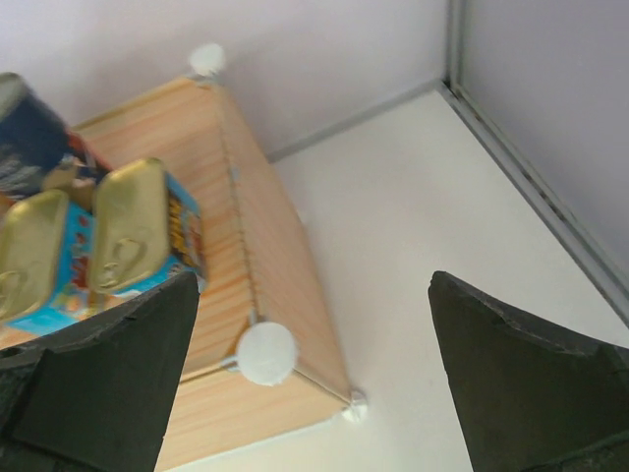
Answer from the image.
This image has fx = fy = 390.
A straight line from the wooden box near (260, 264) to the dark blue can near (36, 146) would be 18.5 cm long.
